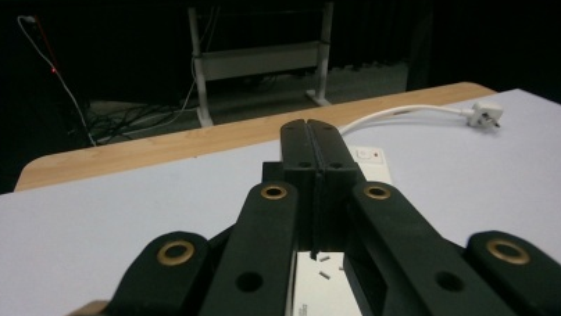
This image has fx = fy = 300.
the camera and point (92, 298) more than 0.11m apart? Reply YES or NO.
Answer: YES
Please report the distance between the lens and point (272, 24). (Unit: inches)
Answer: 76.5in
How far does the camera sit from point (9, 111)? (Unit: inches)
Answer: 41.9in
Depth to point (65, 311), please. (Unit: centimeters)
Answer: 21.2cm
